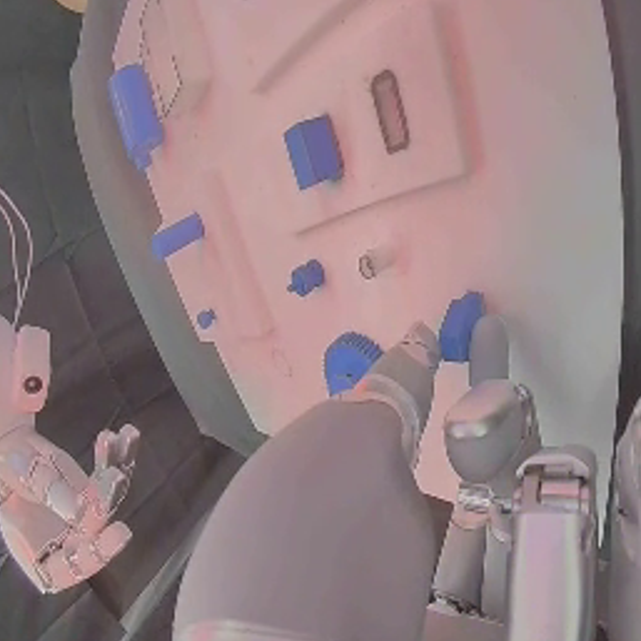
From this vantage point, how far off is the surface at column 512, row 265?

11.4 cm.

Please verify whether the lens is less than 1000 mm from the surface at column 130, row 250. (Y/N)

Y.

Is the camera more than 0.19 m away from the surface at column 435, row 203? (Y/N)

N.

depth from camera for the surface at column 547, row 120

8.8 cm.

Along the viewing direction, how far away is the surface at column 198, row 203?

25.6 cm.

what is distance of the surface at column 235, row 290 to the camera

26.2 cm.

